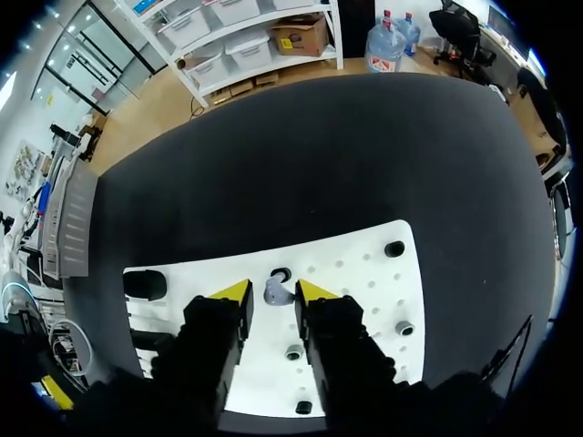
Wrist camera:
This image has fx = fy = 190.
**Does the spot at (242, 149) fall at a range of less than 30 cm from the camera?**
Yes.

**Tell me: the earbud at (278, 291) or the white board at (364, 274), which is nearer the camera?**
The earbud.

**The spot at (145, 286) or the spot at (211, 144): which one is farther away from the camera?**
The spot at (211, 144).

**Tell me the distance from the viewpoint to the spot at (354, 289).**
Around 11.6 cm.

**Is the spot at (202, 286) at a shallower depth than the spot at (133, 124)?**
Yes.

